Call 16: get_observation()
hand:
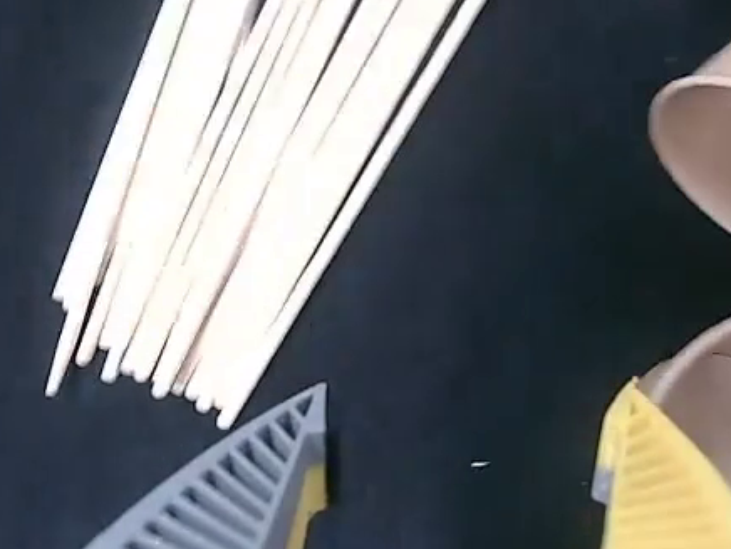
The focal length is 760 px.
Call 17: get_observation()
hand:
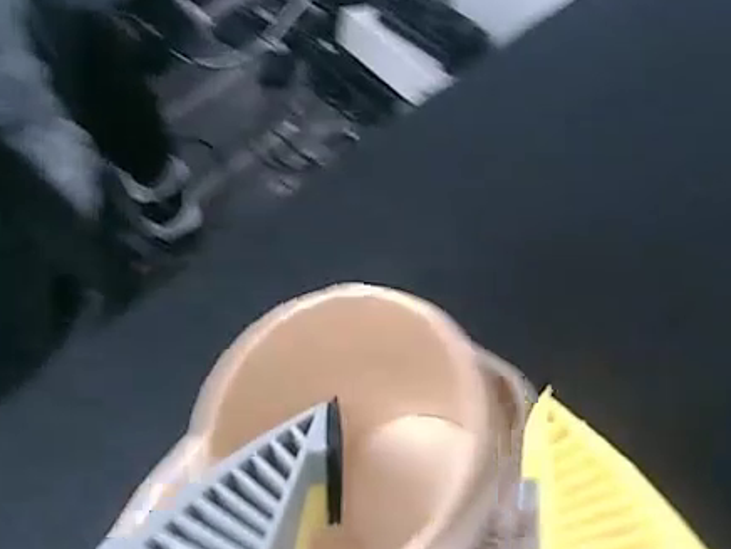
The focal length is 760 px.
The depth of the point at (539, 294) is 39cm.
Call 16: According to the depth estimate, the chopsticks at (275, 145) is 27cm from the camera.
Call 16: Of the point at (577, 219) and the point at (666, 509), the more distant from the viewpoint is the point at (577, 219).
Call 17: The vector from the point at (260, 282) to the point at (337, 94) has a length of 95cm.
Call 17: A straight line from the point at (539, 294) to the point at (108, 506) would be 24cm long.
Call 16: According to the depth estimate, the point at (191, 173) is 28cm from the camera.
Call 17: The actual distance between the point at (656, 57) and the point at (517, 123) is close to 9cm.
